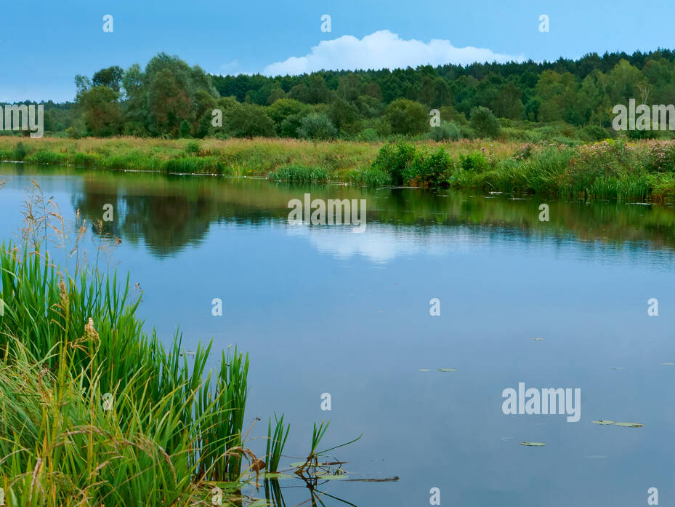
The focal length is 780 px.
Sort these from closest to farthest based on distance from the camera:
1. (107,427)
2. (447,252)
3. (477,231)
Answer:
1. (107,427)
2. (447,252)
3. (477,231)

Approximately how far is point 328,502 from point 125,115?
68.4 m

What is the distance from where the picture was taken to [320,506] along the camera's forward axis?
4.37 meters

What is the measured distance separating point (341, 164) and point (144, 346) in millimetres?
29087

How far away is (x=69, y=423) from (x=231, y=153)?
3521cm

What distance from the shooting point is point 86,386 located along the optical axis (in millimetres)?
4783

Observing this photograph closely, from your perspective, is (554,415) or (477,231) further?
(477,231)

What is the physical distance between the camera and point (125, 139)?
50.2m

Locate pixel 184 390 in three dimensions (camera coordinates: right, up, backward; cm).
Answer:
(-93, -83, -471)

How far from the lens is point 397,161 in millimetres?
30146

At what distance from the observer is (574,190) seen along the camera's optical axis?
24.2 meters

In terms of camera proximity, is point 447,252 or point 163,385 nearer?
point 163,385

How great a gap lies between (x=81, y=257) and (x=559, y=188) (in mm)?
17846

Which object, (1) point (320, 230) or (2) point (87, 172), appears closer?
(1) point (320, 230)

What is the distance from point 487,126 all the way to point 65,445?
5637 cm

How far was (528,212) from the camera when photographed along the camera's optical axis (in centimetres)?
2034

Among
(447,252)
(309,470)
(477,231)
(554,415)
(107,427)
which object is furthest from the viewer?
(477,231)

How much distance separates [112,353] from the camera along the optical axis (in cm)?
478

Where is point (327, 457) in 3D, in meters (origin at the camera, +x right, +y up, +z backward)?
(-0.07, -1.31, -5.00)

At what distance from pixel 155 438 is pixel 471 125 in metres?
58.4

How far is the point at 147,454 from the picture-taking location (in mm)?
3022

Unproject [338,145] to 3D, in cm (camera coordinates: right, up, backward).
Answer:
(3, 497, -3584)

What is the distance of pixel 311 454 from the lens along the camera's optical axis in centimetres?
461
